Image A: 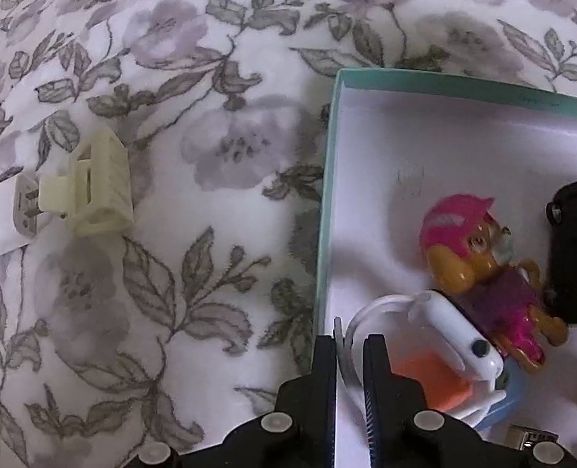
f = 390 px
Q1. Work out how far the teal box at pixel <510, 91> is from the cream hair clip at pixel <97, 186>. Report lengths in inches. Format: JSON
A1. {"result_in": 8.5}

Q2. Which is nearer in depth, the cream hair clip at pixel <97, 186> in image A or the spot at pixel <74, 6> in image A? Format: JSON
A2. {"result": "cream hair clip at pixel <97, 186> in image A"}

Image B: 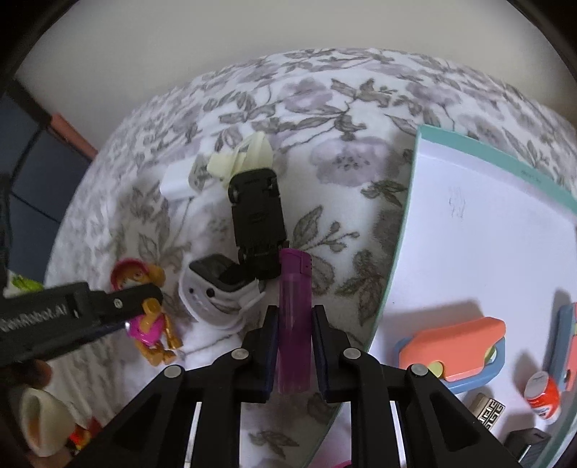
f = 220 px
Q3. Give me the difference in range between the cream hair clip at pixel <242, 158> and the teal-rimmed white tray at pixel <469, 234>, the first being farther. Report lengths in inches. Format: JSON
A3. {"result_in": 2.0}

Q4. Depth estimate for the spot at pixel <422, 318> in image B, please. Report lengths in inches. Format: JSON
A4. {"result_in": 4.4}

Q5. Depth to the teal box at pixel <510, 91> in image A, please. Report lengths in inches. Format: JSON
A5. {"result_in": 6.8}

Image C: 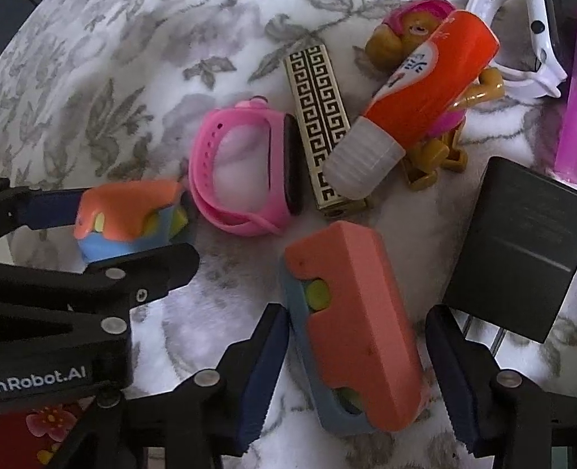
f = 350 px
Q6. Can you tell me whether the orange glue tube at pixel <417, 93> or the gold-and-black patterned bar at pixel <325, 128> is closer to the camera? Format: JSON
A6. {"result": "orange glue tube"}

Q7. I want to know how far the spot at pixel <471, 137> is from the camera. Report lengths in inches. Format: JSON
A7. {"result_in": 4.9}

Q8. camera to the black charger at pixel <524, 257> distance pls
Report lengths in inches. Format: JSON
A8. {"result_in": 3.4}

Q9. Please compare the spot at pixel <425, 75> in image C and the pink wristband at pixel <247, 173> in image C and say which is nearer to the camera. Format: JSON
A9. {"result": "spot at pixel <425, 75> in image C"}

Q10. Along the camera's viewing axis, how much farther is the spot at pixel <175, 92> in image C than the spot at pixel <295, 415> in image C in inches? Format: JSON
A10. {"result_in": 2.4}

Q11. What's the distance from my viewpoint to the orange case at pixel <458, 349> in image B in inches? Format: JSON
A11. {"result_in": 3.2}

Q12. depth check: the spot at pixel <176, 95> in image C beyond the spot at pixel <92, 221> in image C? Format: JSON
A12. {"result": true}

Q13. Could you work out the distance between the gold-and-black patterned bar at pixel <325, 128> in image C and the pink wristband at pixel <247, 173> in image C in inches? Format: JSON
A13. {"result_in": 1.7}

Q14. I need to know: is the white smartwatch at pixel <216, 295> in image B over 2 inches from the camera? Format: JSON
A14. {"result": true}

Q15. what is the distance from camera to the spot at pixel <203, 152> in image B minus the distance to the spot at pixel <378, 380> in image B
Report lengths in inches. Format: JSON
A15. {"result_in": 6.4}

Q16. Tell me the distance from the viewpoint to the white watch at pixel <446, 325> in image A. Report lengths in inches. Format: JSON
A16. {"result_in": 4.9}

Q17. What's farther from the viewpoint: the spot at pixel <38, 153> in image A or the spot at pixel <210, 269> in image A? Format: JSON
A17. {"result": "spot at pixel <38, 153> in image A"}

